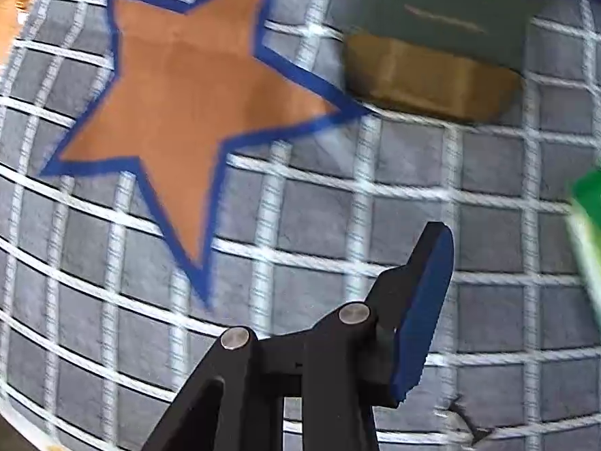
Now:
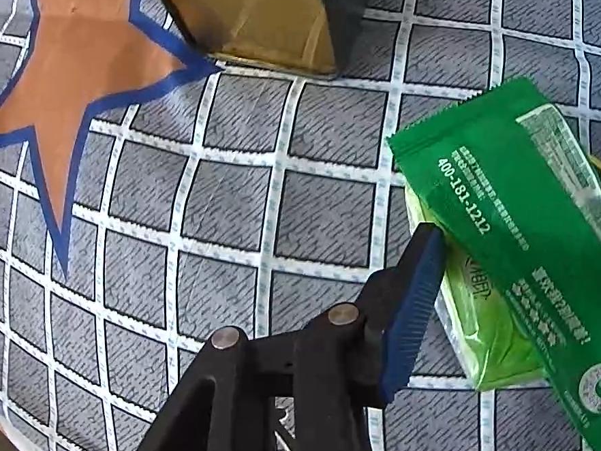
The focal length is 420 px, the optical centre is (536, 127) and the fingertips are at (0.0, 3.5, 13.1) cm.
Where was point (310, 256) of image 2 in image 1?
[485, 269]
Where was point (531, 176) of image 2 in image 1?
out of view
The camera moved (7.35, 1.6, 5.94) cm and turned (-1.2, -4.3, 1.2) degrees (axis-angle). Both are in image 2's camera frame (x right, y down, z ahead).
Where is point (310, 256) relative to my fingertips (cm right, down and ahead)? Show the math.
Match in image 1: (485, 269)
Lens distortion: too large to triangulate
Estimated depth ≈ 13.3 cm
Right of the camera ≈ -8.3 cm
Down from the camera ≈ 4.8 cm
Offset = (right, down, depth) − fingertips = (-8.3, 4.8, 13.3) − (0.0, 3.5, 13.1) = (-8.3, 1.3, 0.2) cm
Is that point where the fingertips would close? no
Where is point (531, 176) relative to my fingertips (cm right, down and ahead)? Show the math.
Match in image 1: out of view, so can't triangulate
Estimated depth ≈ 12.5 cm
Right of the camera = (x − centre x) × depth / focal length = (531 − 536) × 12.5 / 420 = -0.1 cm
Down from the camera = (y − centre y) × depth / focal length = (176 − 127) × 12.5 / 420 = 1.5 cm
Offset = (right, down, depth) − fingertips = (-0.1, 1.5, 12.5) − (0.0, 3.5, 13.1) = (-0.1, -2.0, -0.6) cm
Is that point where the fingertips would close? no
